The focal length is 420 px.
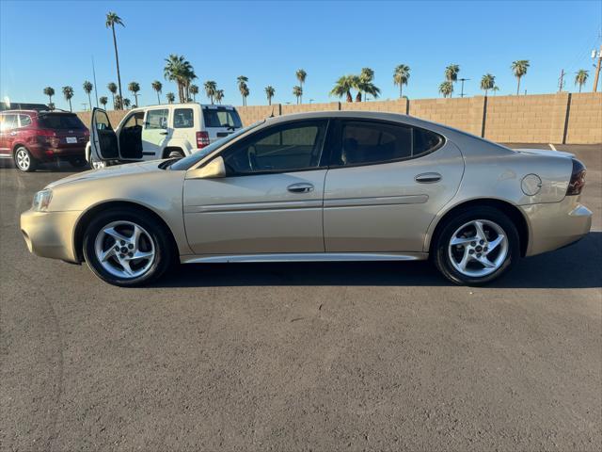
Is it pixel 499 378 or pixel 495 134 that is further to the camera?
pixel 495 134

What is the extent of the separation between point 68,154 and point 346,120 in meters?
10.9

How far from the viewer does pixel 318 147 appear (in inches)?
146

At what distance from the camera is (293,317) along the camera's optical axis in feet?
10.7

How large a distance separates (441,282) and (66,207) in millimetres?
3472

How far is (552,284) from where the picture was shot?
12.8 feet

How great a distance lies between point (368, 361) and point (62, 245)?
2866 millimetres

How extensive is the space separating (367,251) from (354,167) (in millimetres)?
765

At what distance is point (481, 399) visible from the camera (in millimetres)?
2316

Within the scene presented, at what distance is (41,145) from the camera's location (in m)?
11.7

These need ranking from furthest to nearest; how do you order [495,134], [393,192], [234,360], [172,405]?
1. [495,134]
2. [393,192]
3. [234,360]
4. [172,405]

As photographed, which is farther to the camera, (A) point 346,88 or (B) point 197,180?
(A) point 346,88

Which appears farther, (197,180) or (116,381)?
(197,180)

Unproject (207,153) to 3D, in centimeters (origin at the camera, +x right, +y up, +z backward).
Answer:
(-86, 67, -384)

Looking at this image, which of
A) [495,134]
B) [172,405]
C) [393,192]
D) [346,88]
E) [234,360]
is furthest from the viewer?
[346,88]

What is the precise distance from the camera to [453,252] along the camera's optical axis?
3822 millimetres

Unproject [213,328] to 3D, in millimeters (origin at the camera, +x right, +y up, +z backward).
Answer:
(-651, -755, -3102)

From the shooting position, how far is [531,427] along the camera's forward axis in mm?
2119

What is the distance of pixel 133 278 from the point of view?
3.79 meters

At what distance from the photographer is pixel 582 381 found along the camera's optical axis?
8.14ft

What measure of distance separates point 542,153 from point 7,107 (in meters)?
27.8

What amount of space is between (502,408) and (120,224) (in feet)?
10.7

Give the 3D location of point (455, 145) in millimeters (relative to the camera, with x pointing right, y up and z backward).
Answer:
(1366, 710, -3699)
